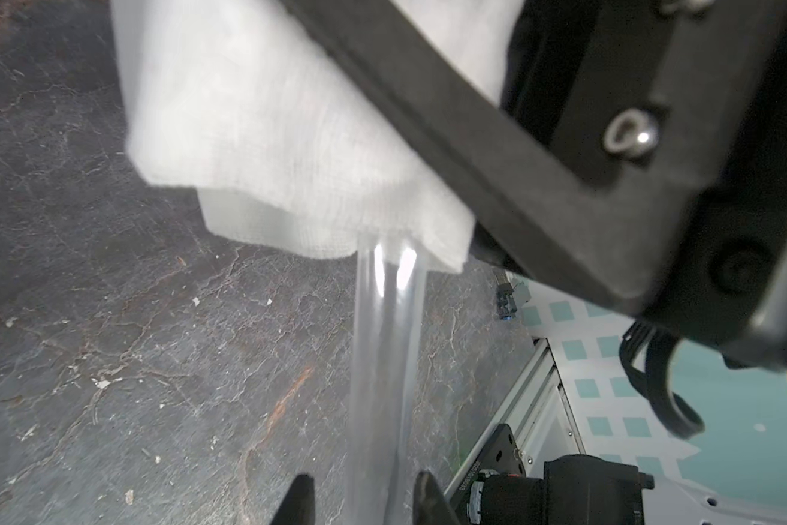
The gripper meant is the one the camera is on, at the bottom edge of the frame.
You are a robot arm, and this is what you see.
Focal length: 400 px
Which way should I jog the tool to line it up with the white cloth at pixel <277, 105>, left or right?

Left.

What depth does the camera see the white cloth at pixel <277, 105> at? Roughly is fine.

6 cm.

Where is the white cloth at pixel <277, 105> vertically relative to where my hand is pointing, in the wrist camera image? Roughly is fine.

Up by 8 cm.

